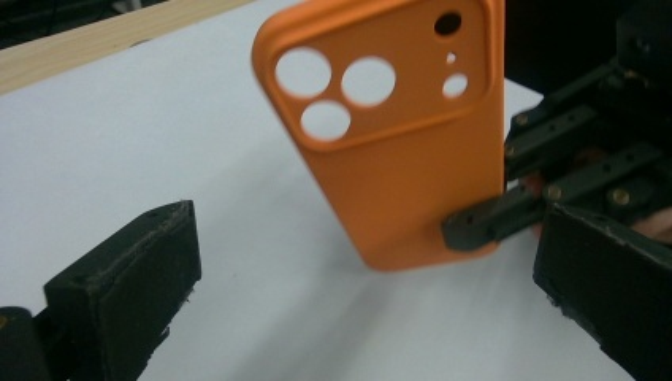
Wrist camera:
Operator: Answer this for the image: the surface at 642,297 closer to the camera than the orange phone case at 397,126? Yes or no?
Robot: yes
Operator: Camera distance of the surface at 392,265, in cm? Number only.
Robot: 19.4
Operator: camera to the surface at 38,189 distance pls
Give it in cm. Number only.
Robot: 22.2
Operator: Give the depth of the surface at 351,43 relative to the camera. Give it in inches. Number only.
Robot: 4.0
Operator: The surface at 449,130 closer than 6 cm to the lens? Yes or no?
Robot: no
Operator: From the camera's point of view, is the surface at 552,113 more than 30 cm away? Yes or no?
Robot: no
